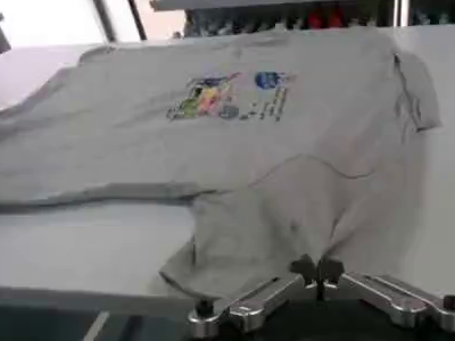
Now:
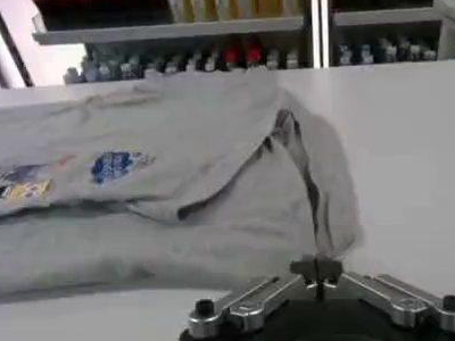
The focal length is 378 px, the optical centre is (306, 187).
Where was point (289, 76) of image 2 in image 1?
[381, 34]
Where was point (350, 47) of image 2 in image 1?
[429, 15]
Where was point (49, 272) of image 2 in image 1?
[237, 144]
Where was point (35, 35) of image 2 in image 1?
[152, 2]
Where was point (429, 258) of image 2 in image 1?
out of view
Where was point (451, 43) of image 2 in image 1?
out of view
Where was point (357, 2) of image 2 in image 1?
out of view
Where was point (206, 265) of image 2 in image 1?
[337, 145]
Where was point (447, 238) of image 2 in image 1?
out of view
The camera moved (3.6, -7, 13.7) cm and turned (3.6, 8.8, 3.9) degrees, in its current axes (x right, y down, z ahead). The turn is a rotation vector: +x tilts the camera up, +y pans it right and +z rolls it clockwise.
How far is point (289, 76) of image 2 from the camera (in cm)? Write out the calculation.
In image 1: (381, 34)
Lens distortion: small
Without the rotation = (381, 34) rotated by (-3.6, -8.8, -3.9) degrees = (312, 61)
Parallax in x = 312 − 289 = 23 px
Pixels from centre = 312 − 306 = 6 px
Depth = (focal length × move right − pixels from centre × move ahead) / parallax = (378 × 3.6 − 6 × 13.7) / 23 = (1360.8 − 82.2) / 23 = 1278.6 / 23 = 55.6 cm
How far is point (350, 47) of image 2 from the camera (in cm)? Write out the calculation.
In image 1: (429, 15)
Lens distortion: small
Without the rotation = (429, 15) rotated by (-3.6, -8.8, -3.9) degrees = (355, 43)
Parallax in x = 355 − 350 = 5 px, too small to triangulate
Depth by eye ≈ 141.5 cm
